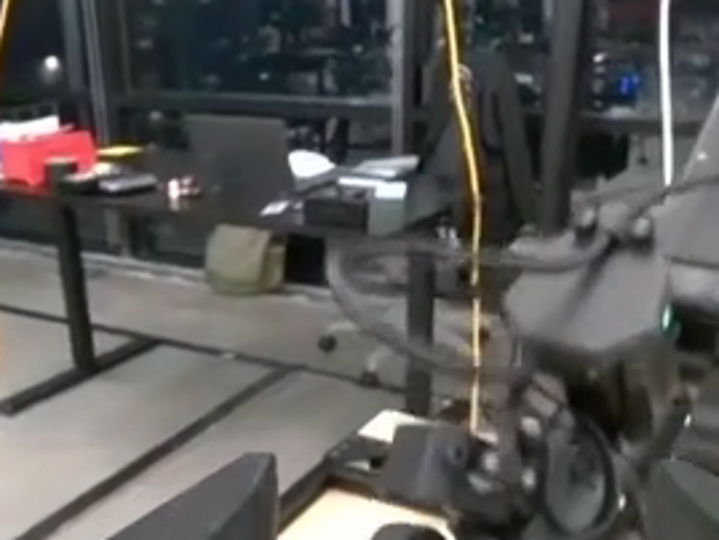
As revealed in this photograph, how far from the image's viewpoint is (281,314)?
3.766 m

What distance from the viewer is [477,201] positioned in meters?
2.583

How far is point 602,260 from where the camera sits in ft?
1.158

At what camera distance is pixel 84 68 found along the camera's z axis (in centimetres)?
433.9

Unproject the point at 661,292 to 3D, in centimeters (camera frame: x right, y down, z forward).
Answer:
(11.5, 0.9, 32.7)

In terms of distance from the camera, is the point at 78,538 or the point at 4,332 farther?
the point at 4,332

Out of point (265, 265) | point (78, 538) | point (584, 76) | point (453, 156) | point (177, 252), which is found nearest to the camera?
point (584, 76)

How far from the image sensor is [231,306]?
3849 millimetres

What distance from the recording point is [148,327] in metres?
3.613

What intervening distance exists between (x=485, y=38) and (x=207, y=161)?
155.4 centimetres

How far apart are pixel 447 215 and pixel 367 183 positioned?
275mm

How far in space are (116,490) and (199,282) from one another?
6.086 feet

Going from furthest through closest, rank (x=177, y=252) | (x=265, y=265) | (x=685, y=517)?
(x=177, y=252) → (x=265, y=265) → (x=685, y=517)

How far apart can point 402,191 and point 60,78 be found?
2.697 metres

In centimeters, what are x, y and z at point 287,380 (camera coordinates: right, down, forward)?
(-25.8, 40.3, 311.2)

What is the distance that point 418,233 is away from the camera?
2.207 metres

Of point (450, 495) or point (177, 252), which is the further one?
point (177, 252)

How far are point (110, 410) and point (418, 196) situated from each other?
1.305 meters

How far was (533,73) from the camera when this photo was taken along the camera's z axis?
3289 mm

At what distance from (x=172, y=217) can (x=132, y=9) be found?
217.2 cm

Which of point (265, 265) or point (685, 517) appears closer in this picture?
point (685, 517)

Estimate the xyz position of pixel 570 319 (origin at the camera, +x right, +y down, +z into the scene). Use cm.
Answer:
(8.3, 2.0, 33.6)

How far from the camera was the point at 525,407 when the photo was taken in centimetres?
33.7
